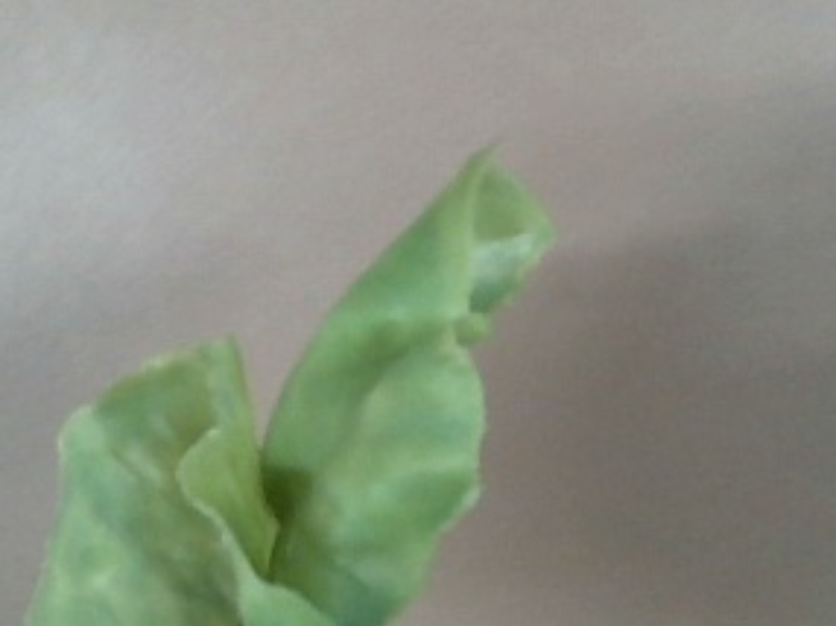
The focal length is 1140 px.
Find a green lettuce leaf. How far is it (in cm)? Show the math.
Pixel: (287, 516)
Edge pixels: (158, 357), (412, 595)
Span in the image = √((412 − 158)² + (595 − 357)²) = 348 px
Physical span ≈ 4.6 cm
Depth = focal length × physical span ÷ span in the image = 1140 × 4.6 ÷ 348 = 15.1 cm
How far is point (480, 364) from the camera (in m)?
0.32
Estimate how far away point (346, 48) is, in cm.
31.1
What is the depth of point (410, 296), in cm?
14.4
